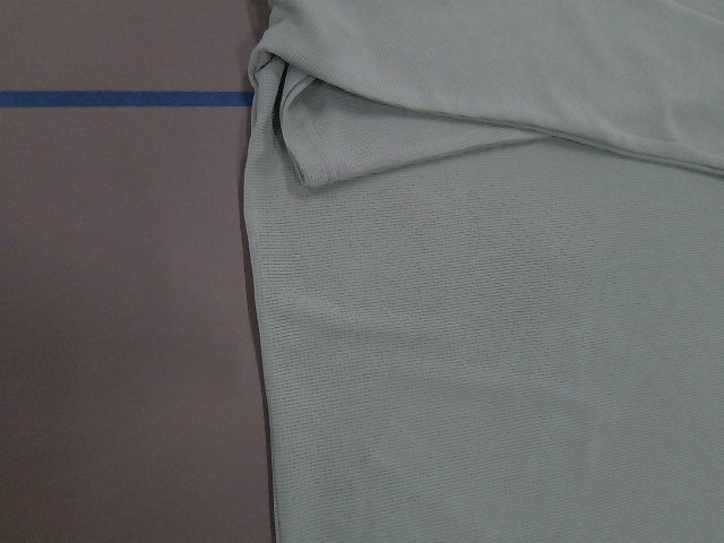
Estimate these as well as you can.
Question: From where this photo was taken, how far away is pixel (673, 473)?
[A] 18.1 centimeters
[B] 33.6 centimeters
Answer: B

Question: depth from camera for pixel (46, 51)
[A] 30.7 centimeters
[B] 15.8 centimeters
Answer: A

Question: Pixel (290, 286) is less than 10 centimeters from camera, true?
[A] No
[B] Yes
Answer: A

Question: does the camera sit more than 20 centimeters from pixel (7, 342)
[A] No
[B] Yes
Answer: B

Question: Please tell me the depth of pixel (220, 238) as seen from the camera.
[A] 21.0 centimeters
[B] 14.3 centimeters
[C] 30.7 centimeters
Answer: C

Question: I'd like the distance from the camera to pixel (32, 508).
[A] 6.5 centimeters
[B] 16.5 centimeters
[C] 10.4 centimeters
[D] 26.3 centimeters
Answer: D

